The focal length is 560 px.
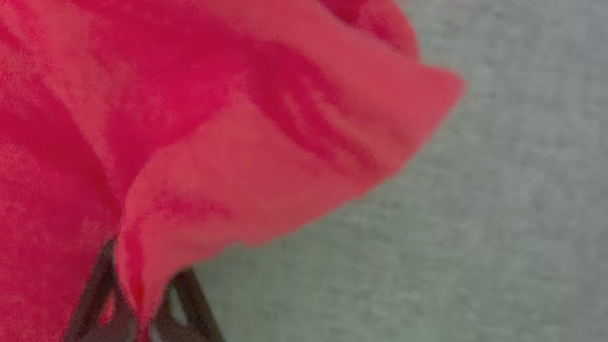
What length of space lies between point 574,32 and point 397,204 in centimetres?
4.9

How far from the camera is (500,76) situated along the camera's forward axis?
126mm

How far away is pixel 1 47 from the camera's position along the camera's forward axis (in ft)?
0.32

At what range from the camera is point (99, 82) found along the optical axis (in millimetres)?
101

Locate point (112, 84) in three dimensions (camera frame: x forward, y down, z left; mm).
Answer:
(101, -17, 35)

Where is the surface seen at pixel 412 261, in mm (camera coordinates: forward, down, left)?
(122, 18, -21)

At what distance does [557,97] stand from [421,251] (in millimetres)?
41

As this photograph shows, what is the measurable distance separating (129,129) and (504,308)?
0.09 m

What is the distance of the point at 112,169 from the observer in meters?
0.10

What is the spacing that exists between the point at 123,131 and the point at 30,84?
0.069 feet

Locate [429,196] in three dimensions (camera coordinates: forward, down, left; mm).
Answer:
(122, 5, -24)

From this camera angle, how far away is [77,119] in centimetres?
10.1

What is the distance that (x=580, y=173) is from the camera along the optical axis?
0.13 metres

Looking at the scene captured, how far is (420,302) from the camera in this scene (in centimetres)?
12.3

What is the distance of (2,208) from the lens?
0.10 meters

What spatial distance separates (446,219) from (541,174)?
22 mm

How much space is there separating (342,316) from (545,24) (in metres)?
0.07

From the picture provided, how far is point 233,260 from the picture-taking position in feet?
0.35
